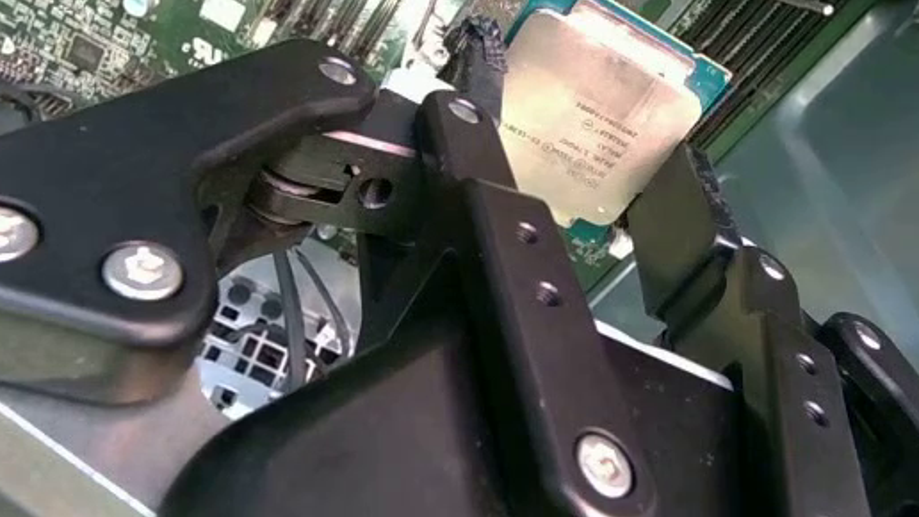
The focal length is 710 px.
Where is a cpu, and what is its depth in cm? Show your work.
Location: (609, 107)
Edges: (506, 61), (664, 159)
Span in pixels = √((664 - 506)² + (159 - 61)²) = 186 px
Actual span ≈ 4.2 cm
Distance from the camera = focal length · actual span / span in pixels = 710 · 4.2 / 186 = 16.0 cm
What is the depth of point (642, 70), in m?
0.145
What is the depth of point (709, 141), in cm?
27.1
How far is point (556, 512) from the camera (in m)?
0.058
